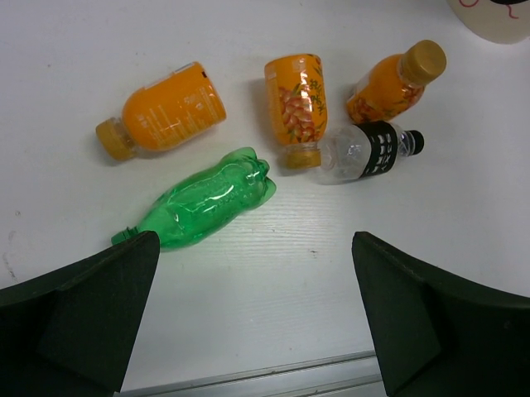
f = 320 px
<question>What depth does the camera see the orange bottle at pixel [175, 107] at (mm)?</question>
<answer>287</answer>
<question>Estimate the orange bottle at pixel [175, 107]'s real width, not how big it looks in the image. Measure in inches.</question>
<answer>2.3</answer>
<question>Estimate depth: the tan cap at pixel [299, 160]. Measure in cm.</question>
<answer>34.6</answer>
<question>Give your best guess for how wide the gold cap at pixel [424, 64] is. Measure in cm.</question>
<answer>4.4</answer>
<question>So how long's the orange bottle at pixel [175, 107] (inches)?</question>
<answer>4.5</answer>
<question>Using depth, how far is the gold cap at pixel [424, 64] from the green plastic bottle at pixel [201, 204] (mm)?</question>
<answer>253</answer>
